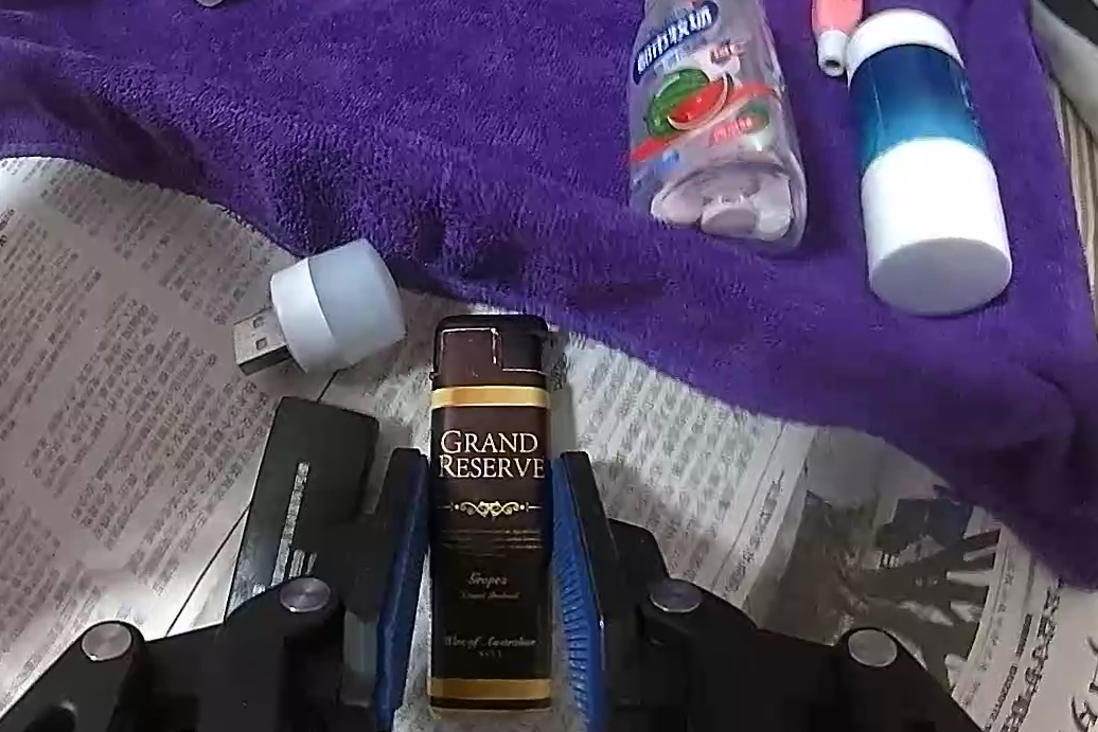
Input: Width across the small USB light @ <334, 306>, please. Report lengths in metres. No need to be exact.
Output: 0.02 m or so.
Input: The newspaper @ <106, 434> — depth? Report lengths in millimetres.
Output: 129 mm from the camera.
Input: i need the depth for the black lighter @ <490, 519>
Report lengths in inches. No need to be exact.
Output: Somewhere near 5 in.
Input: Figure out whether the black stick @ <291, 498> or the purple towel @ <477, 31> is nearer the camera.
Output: Looks like the black stick.
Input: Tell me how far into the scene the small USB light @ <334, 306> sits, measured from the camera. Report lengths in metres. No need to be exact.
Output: Roughly 0.12 m from the viewpoint.
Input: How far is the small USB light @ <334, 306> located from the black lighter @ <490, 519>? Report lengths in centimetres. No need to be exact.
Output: Around 5 cm, point to point.
